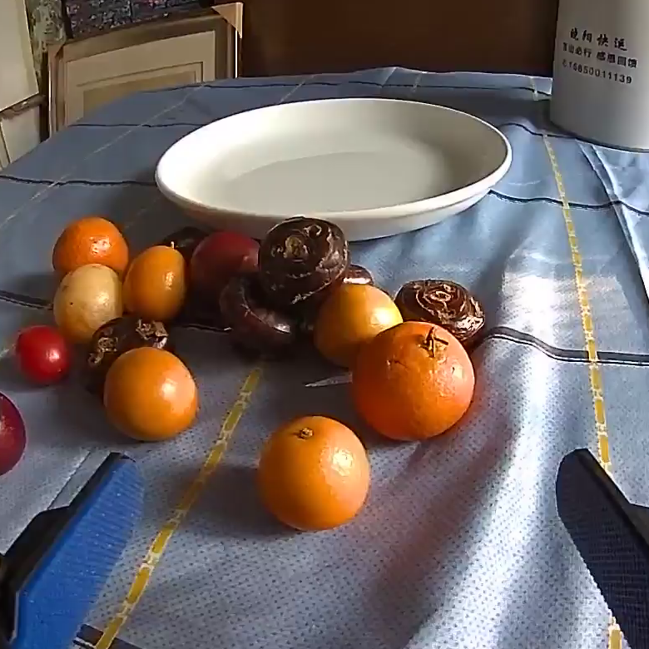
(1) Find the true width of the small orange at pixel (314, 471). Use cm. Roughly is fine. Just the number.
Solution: 4
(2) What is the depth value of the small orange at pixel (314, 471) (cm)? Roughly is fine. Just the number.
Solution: 15
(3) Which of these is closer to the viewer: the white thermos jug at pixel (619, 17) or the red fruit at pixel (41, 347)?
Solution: red fruit
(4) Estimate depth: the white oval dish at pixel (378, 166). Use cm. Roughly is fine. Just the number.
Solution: 40
